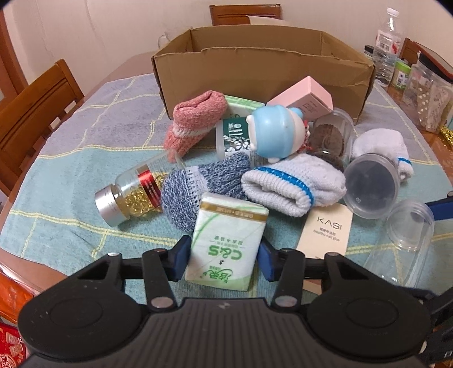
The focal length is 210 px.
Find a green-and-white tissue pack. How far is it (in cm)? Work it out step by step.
Location: (226, 243)
Endpoints: (192, 236), (257, 250)
Apparent size = sqrt((257 - 192)^2 + (250 - 236)^2) = 66 px
Real size ≈ 4.2 cm
Depth = focal length * real size / apparent size = 210 * 4.2 / 66 = 13.4 cm
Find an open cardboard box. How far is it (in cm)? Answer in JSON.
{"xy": [263, 65], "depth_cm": 20.8}
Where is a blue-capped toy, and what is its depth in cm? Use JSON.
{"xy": [272, 132], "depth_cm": 15.0}
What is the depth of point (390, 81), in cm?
36.0
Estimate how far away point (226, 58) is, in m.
0.206
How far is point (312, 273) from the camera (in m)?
0.091
